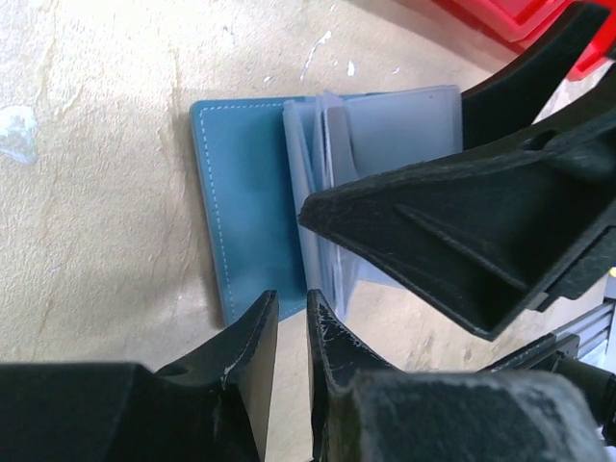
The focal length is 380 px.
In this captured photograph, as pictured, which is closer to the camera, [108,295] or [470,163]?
[470,163]

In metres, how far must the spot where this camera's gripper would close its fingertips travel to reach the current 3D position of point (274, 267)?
0.03

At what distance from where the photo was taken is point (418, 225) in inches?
5.05

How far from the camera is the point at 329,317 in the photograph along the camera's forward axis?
0.360 ft

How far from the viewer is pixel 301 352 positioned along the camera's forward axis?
20.9 cm

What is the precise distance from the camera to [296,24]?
172mm

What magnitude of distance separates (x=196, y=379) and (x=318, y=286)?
12.6 cm

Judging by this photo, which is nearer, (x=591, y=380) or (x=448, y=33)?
(x=448, y=33)

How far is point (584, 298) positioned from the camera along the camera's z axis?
0.56 metres

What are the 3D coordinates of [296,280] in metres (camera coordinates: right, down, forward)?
(-0.008, 0.023, 0.184)

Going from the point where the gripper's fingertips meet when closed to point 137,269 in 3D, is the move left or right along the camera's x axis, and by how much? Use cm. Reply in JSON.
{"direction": "left", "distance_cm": 6.1}

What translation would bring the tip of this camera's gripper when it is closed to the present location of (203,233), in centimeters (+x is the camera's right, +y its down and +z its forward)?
(-3.9, -2.5, 1.3)

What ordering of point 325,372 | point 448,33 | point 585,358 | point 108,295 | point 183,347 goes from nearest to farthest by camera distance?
point 325,372, point 108,295, point 183,347, point 448,33, point 585,358

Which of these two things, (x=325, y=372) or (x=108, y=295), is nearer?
(x=325, y=372)

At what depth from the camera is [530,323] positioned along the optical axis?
429 millimetres

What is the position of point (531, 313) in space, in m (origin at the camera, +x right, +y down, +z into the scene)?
(0.251, 0.090, 0.425)

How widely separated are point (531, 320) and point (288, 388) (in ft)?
1.14

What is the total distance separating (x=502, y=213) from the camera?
117 mm

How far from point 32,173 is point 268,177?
0.278 ft

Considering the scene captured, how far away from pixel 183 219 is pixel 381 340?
0.530 feet

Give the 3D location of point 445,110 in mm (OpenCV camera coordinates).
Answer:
(57, -54, 161)

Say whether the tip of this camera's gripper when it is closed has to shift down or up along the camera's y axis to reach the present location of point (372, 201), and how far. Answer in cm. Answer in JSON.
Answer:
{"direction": "up", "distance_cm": 3.6}

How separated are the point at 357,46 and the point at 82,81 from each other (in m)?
0.13

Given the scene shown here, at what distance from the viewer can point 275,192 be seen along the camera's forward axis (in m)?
0.17

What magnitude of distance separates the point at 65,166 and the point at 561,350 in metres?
0.56

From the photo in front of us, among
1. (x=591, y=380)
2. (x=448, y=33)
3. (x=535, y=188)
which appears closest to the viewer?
(x=535, y=188)

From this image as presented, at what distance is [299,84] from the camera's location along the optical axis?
0.18 metres
